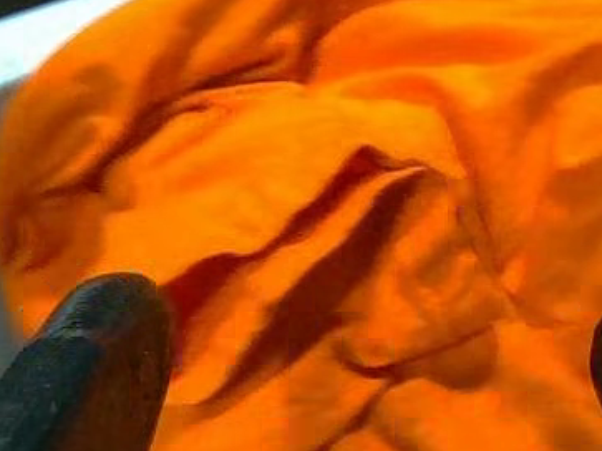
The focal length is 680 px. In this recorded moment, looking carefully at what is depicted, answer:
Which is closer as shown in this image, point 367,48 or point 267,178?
point 267,178

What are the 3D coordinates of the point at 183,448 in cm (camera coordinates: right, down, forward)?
(-3.0, 5.6, 16.6)

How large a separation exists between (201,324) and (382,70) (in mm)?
113

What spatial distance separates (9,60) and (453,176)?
146 mm

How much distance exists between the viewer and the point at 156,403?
9.6 centimetres

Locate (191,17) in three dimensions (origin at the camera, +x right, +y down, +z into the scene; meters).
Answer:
(-0.035, -0.067, 0.225)

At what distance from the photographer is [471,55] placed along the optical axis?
8.67 inches

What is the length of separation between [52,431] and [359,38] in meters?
0.20

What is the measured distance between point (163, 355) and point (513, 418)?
131mm

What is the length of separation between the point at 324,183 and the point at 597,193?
8.3 cm

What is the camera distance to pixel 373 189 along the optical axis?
0.18 meters

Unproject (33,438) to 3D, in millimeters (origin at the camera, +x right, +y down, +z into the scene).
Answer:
(-24, 19, 61)

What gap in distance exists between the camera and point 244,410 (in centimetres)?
17.0

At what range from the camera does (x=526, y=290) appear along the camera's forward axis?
20.4cm

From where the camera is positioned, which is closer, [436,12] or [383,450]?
[383,450]

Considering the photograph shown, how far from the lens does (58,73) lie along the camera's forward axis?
217 millimetres

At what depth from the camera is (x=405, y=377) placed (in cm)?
19.0

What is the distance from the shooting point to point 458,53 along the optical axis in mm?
223

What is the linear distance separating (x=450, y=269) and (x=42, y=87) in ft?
0.45

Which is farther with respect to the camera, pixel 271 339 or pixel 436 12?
pixel 436 12

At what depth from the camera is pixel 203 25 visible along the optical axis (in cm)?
22.6
